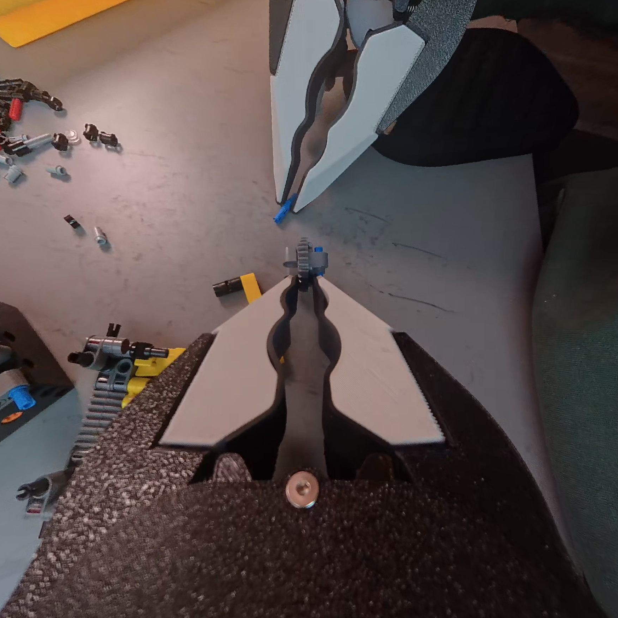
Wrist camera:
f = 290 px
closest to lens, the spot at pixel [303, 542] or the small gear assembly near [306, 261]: spot at pixel [303, 542]
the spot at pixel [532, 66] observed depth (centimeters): 22.8
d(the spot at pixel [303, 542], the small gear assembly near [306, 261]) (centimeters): 11.4
